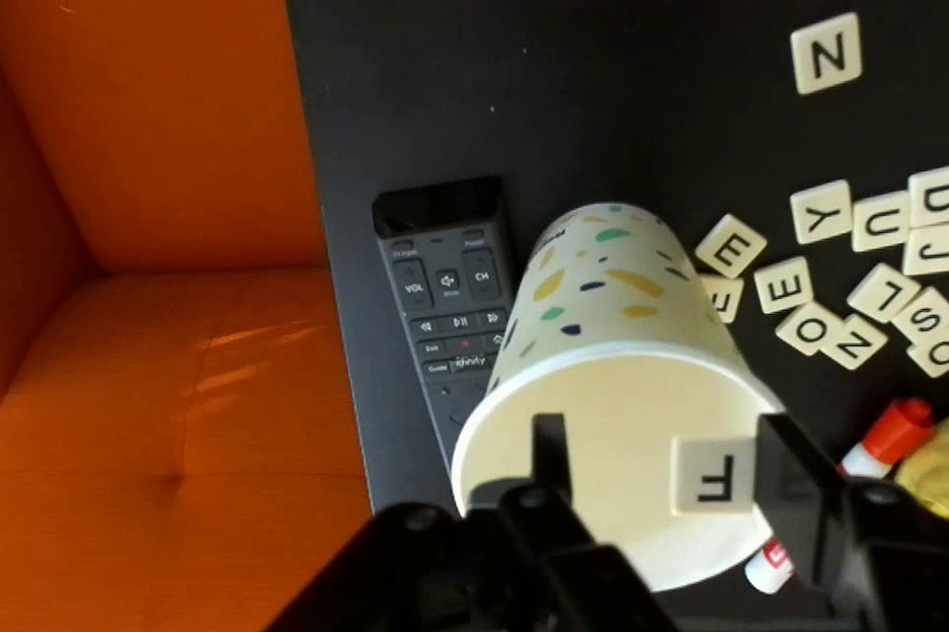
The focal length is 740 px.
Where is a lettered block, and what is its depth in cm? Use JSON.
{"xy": [884, 292], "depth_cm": 27.9}
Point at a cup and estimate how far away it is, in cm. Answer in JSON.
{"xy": [619, 342], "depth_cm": 16.9}
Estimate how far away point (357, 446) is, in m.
0.645
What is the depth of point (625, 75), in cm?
23.8
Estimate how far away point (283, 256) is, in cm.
78.6
